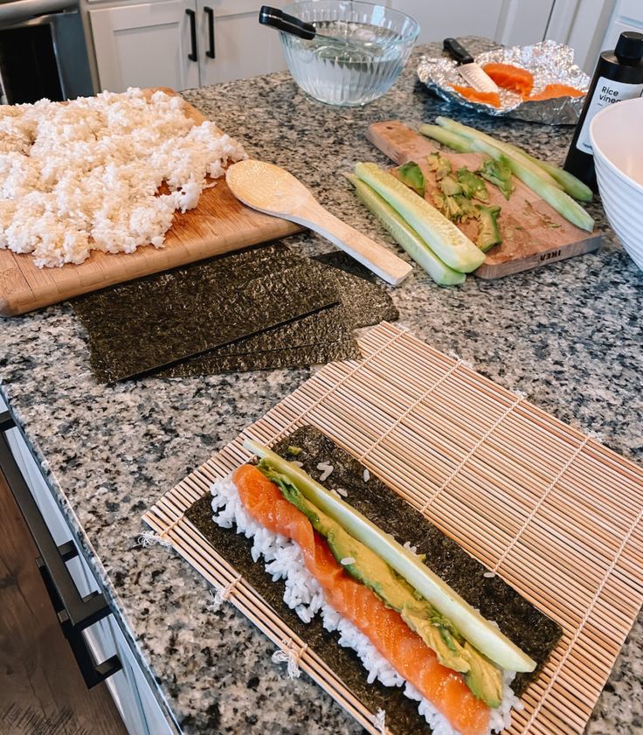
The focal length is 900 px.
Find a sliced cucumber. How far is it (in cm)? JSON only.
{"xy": [406, 567], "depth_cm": 48.3}
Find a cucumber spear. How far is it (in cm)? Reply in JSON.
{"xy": [527, 173], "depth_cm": 79.6}
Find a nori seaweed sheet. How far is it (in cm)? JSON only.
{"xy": [403, 531], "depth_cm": 51.8}
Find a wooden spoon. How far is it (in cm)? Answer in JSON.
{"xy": [309, 213], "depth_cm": 72.6}
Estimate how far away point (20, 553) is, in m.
0.983
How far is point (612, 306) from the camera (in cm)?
70.3
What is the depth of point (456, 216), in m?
0.738
